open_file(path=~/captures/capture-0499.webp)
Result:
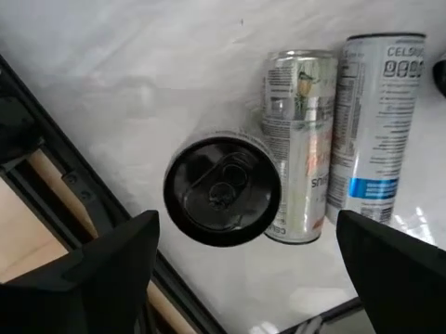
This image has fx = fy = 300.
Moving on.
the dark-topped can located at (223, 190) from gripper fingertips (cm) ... 2.9
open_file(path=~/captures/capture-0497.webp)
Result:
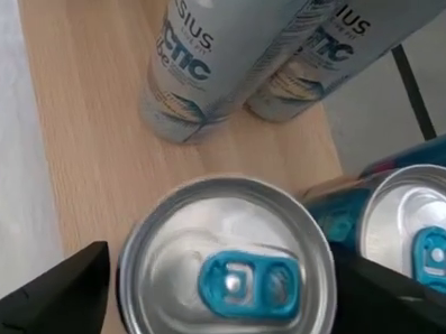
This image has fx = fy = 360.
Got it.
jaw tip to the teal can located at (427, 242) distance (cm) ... 6.3
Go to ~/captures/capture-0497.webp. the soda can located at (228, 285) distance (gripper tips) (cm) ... 2.5
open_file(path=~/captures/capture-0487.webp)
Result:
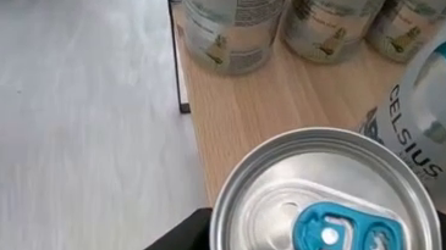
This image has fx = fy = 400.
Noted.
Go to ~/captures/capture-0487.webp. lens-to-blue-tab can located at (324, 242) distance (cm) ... 8.9
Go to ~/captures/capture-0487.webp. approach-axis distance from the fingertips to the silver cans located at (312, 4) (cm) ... 14.6
